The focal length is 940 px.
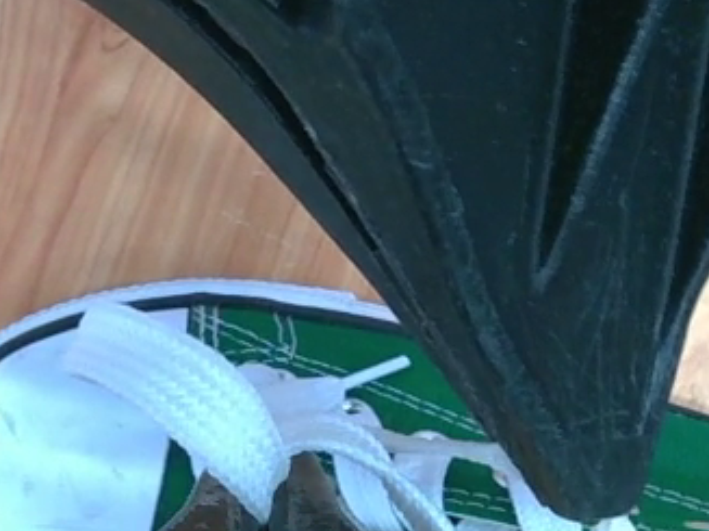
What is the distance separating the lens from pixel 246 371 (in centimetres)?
19.4

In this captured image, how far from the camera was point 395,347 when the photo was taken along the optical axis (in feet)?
0.68

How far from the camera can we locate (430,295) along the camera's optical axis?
0.10 m

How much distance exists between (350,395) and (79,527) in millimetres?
62

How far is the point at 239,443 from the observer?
105mm

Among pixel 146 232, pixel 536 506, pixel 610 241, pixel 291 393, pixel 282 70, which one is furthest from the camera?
pixel 146 232

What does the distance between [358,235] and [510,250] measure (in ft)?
0.06

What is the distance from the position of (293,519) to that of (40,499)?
0.10 meters

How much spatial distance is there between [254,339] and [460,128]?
4.67 inches

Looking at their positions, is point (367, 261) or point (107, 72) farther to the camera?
point (107, 72)

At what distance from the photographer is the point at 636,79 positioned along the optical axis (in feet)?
0.33

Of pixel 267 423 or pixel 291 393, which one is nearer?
pixel 267 423

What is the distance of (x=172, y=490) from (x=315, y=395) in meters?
0.04

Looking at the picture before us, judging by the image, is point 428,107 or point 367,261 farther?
point 367,261

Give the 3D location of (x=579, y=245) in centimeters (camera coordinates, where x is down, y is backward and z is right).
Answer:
(-0.2, -10.5, 2.4)

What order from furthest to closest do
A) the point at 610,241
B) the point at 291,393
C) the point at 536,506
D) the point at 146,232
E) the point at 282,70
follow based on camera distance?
1. the point at 146,232
2. the point at 291,393
3. the point at 536,506
4. the point at 610,241
5. the point at 282,70

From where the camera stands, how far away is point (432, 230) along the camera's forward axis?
0.299ft

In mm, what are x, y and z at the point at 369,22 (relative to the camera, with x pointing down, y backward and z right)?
(-19, -76, 1)

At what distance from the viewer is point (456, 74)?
90mm

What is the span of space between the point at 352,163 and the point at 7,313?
16.8 cm

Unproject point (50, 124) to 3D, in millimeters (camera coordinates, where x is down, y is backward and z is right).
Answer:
(-37, -247, -81)

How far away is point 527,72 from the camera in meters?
0.10

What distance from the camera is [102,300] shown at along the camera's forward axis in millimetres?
211
